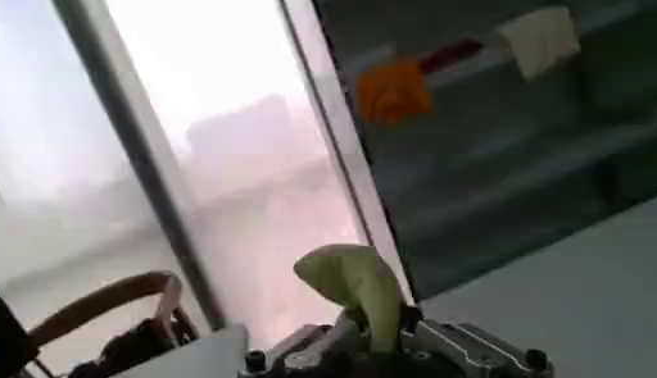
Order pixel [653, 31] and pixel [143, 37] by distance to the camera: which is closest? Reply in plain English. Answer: pixel [653, 31]
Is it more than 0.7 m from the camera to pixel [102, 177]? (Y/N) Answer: Y.
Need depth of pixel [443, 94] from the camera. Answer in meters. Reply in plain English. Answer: Estimated at 1.49 m.
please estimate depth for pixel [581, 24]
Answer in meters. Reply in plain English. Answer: Roughly 1.15 m from the viewpoint.
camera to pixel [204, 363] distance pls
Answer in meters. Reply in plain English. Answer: About 0.69 m from the camera.
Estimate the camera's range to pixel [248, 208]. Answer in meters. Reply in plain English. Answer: Depth: 1.69 m.
